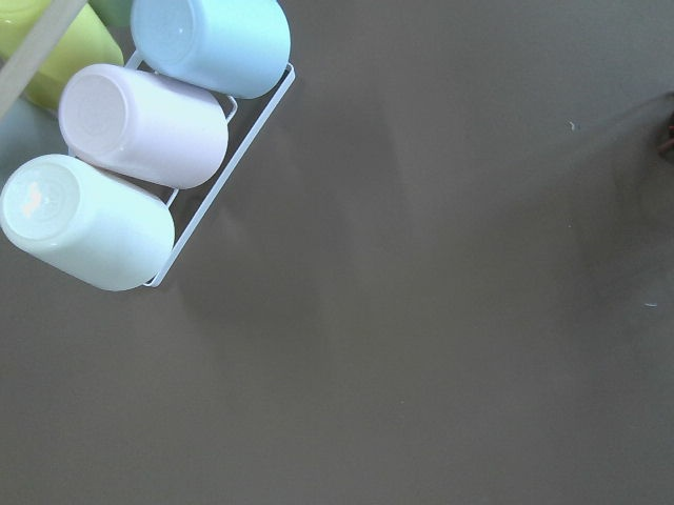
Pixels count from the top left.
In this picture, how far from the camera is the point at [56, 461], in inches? Its depth is about 15.7 in.
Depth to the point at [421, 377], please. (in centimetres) About 39.8 cm from the camera.
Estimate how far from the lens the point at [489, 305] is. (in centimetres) Depth: 40.3 cm.
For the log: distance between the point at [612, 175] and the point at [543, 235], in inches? Roughly 3.1 in.
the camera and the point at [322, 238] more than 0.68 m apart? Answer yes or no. no
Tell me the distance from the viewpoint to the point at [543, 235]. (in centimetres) 40.9 cm, roughly.
